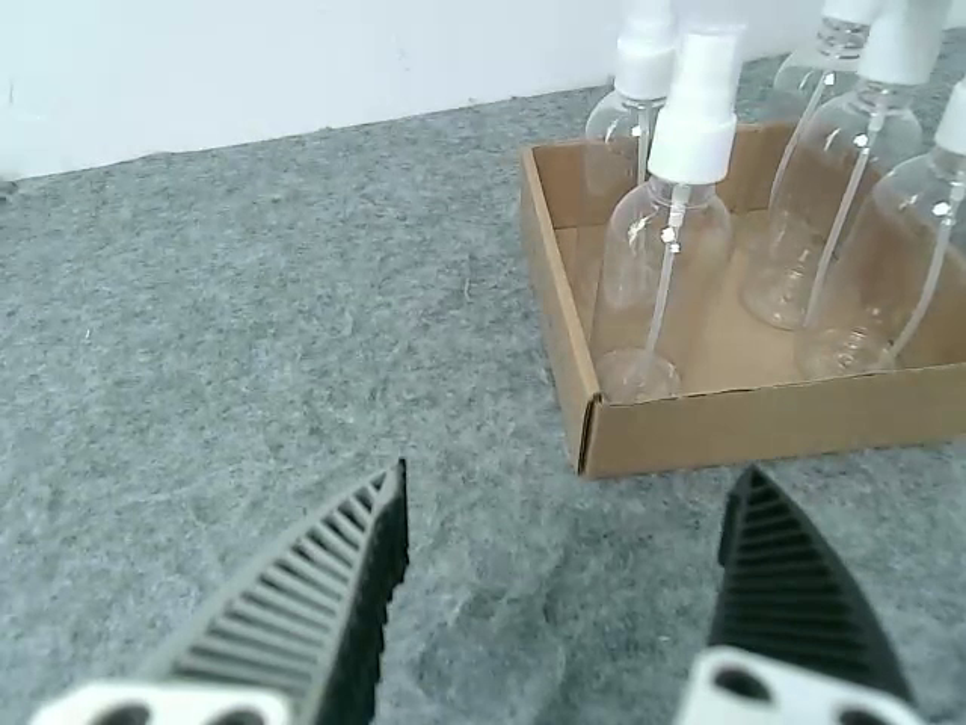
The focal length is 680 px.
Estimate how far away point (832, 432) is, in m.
0.24
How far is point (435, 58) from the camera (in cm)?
43.0
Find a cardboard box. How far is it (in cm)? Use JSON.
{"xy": [746, 407], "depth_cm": 22.5}
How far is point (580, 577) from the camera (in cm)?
22.2
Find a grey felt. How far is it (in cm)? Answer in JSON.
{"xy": [243, 325], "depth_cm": 30.6}
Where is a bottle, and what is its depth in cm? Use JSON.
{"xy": [669, 245], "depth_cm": 22.2}
